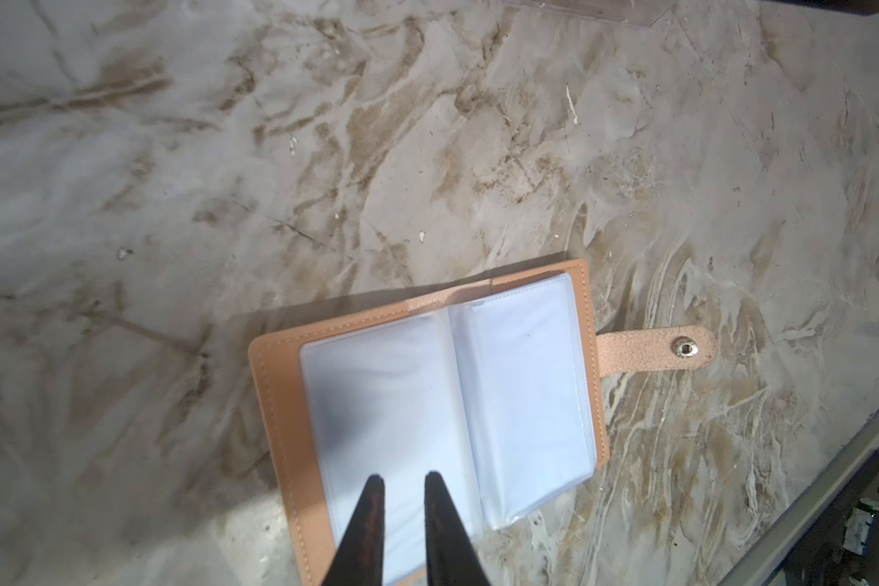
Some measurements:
Q: In gripper-forward terms, how far away is the peach card holder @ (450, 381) from the tips?
A: 4.8 cm
Q: Looking at this frame, should the TCP go left to align with the peach card holder? Answer yes or no.
A: No
